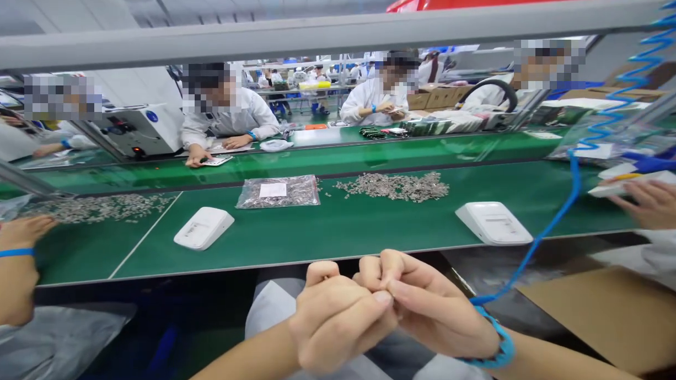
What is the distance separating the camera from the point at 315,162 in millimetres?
1383

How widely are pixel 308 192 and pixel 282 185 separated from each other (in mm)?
91

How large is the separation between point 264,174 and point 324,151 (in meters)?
0.615

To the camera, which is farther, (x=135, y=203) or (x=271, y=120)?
(x=271, y=120)

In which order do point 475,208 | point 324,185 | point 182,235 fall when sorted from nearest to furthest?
point 182,235 → point 475,208 → point 324,185

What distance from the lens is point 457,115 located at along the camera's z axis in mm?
1098

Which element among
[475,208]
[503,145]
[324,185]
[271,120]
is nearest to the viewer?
[475,208]

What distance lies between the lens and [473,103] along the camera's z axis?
4.327ft

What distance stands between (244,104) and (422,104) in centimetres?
300.1

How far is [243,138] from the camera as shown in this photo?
0.899m

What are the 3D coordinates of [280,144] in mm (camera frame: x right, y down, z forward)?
(-303, -317, 860)

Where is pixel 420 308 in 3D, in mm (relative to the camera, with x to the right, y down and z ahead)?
(60, 119, 144)

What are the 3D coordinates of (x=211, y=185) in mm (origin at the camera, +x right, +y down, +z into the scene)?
(-939, -44, 1148)

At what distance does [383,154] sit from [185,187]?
1.454m

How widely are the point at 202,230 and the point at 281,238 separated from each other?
26.5cm

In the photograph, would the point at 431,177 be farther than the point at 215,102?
No

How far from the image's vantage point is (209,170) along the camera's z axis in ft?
2.685

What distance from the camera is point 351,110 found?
1.181 m

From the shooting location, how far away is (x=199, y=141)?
81.7 cm

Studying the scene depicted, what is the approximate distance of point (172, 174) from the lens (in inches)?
31.49

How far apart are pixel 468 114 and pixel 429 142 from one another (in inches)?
10.09

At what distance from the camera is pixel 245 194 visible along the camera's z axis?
52.2 centimetres
